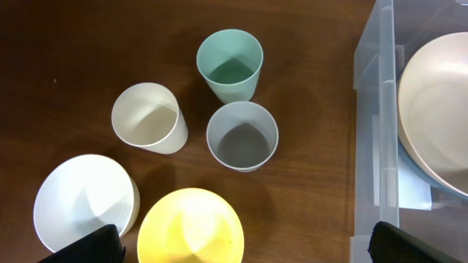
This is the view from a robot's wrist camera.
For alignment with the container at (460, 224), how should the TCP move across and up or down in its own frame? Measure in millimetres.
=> 267 mm to the right, then 161 mm down
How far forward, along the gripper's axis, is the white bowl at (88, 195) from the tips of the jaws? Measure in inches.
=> 8.5 in
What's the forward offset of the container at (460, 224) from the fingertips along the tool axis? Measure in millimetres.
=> 179 mm
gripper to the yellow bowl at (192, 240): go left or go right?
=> left
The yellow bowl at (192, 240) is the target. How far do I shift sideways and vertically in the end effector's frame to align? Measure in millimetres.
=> 71 mm to the left, then 182 mm down
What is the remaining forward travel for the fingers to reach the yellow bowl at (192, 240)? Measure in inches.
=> 6.9 in
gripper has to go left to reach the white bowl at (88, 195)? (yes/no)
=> yes
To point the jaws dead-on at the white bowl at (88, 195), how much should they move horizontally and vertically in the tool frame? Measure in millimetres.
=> 218 mm to the left, then 145 mm down
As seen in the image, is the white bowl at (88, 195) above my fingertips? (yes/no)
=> yes
